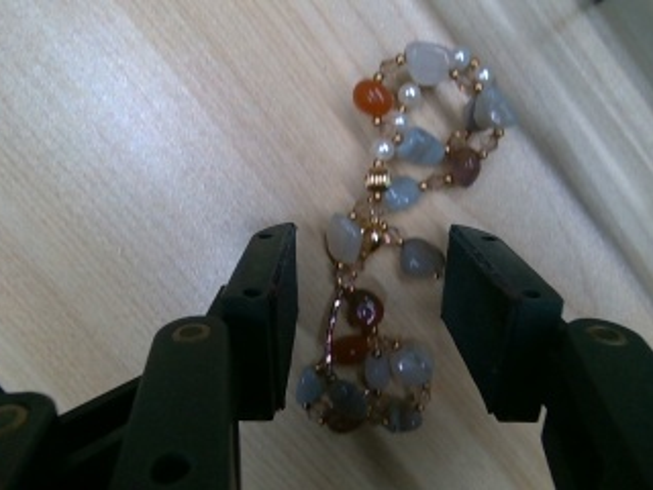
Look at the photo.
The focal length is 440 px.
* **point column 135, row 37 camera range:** 10 centimetres
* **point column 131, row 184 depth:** 11 centimetres
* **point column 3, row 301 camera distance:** 12 centimetres
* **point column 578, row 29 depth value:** 10 centimetres
